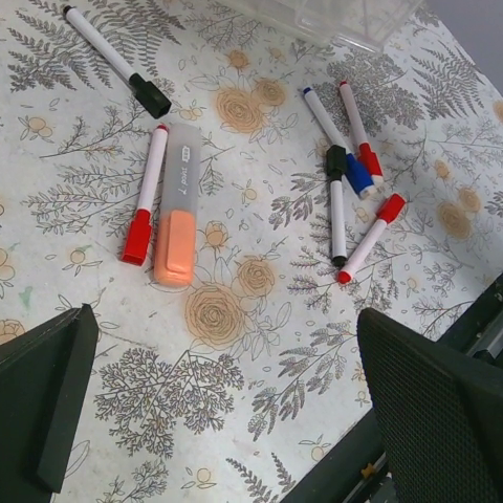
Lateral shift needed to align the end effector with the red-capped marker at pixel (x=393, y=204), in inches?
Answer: Close to 5.3 inches to the right.
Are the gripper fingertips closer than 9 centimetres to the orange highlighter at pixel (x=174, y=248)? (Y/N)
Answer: N
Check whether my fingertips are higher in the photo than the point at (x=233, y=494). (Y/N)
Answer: Y.
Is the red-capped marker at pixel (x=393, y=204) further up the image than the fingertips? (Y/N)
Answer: Y.
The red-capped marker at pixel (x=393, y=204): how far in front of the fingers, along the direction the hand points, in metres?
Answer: Around 0.189 metres forward.
